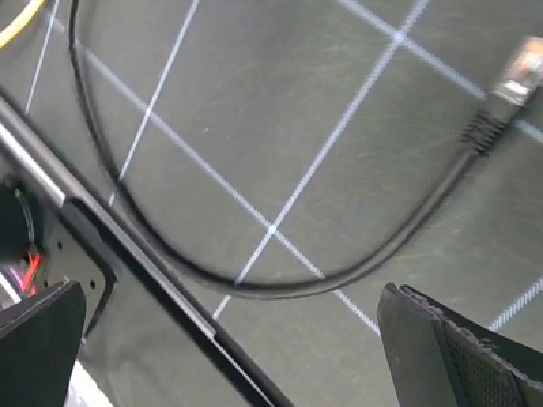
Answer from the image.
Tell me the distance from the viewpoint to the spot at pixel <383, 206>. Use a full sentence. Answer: The spot at pixel <383, 206> lies at roughly 24.0 centimeters from the camera.
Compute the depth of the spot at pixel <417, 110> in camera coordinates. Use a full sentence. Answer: The camera sees the spot at pixel <417, 110> at a depth of 22.5 centimeters.
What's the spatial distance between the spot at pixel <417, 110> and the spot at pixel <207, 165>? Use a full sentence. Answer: The segment joining the spot at pixel <417, 110> and the spot at pixel <207, 165> has a length of 11.7 centimeters.
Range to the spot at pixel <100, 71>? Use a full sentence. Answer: The distance between the lens and the spot at pixel <100, 71> is 32.7 centimeters.
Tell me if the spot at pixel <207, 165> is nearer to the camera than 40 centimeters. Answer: Yes.
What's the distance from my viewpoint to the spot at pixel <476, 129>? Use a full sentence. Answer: The spot at pixel <476, 129> appears at a camera distance of 20.7 centimeters.
